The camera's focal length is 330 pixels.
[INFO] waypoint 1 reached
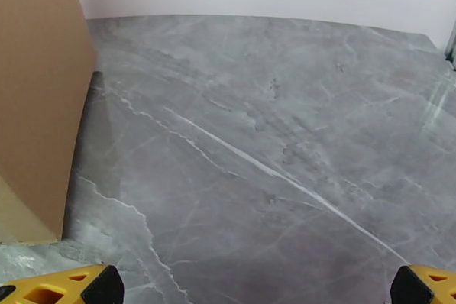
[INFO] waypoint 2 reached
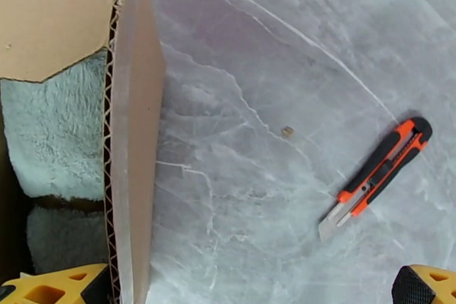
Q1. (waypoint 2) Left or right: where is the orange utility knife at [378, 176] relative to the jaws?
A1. Right

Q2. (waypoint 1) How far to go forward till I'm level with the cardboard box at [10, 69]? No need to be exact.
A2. About 85mm

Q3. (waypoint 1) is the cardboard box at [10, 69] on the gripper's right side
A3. Nope

